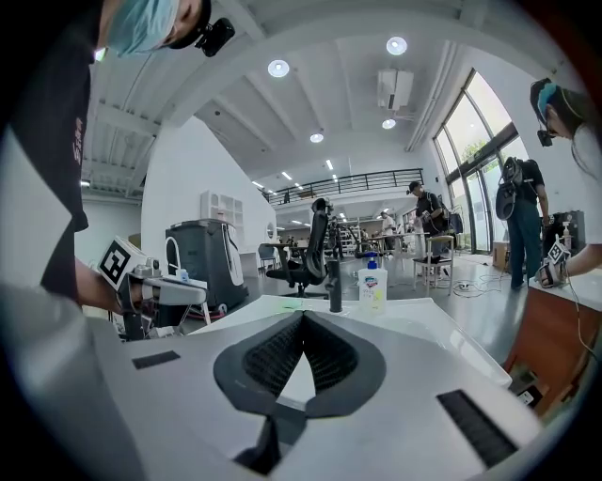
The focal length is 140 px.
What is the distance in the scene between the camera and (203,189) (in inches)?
97.36

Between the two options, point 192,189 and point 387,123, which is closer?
point 192,189

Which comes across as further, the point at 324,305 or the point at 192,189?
the point at 192,189

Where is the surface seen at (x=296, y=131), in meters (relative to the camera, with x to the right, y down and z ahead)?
(-0.353, -4.883, 5.310)

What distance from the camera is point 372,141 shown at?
5.069 m

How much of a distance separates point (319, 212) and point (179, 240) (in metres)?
1.510

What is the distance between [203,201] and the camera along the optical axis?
2449mm

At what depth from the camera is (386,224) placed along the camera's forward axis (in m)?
4.258

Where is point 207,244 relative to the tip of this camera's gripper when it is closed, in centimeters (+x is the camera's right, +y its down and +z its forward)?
(-98.7, -2.5, 118.1)

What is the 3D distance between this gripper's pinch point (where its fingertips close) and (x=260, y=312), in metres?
0.463

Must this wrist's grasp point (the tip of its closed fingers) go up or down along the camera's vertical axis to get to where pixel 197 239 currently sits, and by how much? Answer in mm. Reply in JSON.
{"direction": "up", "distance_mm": 83}

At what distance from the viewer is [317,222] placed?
126.1 cm

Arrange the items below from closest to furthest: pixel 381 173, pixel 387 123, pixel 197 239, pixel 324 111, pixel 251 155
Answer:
pixel 197 239 → pixel 387 123 → pixel 324 111 → pixel 381 173 → pixel 251 155

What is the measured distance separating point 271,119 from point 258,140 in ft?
3.968

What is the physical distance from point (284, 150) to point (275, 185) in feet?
5.907

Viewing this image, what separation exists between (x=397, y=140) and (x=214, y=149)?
683.9 cm

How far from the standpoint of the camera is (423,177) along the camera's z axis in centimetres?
459.2

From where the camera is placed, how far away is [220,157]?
2867 millimetres

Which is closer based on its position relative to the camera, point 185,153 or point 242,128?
point 185,153

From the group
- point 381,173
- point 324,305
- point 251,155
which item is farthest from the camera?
point 251,155

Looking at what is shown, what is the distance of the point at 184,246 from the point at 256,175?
6653 mm

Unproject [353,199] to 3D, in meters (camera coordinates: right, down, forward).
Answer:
(2.001, -1.758, 5.584)

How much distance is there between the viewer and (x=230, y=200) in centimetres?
299.1

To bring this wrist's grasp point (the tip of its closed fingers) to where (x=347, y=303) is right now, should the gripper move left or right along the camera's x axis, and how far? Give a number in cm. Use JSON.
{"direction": "right", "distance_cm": 16.5}

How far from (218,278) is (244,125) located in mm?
6240

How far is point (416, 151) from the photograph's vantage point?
4636 mm

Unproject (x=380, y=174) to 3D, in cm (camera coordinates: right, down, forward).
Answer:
(320.8, -288.2, 528.9)
